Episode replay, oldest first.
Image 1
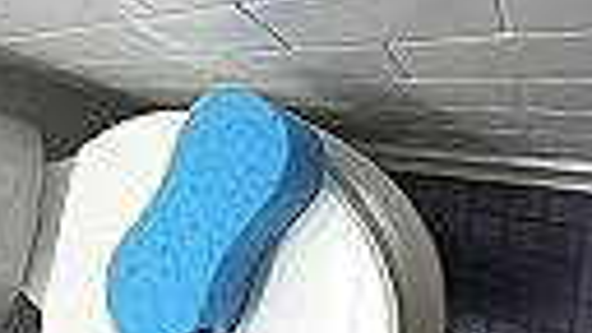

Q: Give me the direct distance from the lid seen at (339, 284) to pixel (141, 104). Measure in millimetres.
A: 589 mm
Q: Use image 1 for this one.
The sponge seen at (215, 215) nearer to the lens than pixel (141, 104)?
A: yes
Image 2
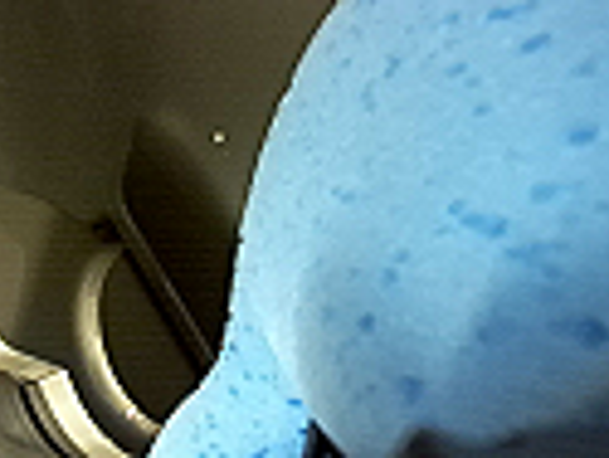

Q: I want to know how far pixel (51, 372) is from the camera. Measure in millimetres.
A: 165 mm
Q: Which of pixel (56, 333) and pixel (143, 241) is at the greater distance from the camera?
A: pixel (143, 241)
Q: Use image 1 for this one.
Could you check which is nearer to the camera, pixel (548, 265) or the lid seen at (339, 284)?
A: the lid seen at (339, 284)
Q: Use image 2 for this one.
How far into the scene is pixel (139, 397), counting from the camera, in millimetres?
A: 184 mm
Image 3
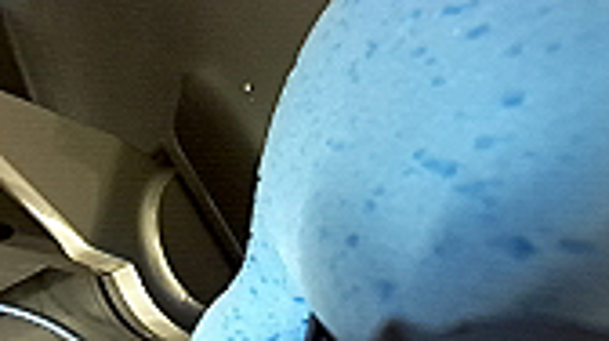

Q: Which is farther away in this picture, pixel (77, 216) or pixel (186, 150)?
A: pixel (186, 150)
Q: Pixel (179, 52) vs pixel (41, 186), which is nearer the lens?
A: pixel (41, 186)
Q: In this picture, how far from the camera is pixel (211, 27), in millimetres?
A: 230 mm
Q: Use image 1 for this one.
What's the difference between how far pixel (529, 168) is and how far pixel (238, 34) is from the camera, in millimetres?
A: 259 mm
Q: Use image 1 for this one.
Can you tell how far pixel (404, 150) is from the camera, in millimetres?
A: 685 mm
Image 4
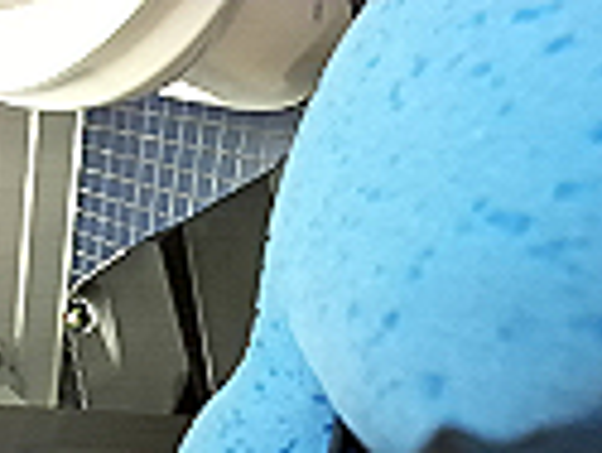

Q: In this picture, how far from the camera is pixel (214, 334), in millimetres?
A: 552 mm
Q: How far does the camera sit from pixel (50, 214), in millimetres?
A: 1046 mm
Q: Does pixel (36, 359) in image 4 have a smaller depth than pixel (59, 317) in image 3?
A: no
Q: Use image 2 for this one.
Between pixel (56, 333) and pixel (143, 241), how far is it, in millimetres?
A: 59 mm
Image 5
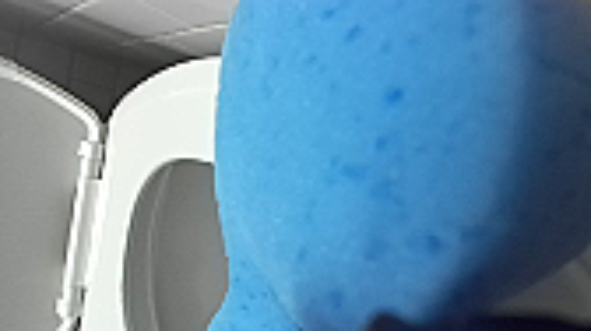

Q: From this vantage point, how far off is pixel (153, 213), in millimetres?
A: 366 mm
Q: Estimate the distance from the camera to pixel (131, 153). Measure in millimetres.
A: 332 mm
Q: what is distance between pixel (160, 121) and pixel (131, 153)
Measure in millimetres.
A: 62 mm
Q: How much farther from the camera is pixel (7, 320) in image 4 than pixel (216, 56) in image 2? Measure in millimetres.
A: 804 mm
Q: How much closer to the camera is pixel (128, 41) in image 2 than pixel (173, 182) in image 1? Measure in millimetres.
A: 87 mm
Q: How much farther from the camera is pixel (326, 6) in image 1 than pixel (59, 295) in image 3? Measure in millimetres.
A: 72 mm
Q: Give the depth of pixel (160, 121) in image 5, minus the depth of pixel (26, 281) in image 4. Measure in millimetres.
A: -725 mm
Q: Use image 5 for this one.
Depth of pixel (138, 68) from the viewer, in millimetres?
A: 687 mm
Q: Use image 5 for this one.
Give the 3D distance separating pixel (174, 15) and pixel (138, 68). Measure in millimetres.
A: 320 mm
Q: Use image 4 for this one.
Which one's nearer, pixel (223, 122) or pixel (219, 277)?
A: pixel (219, 277)
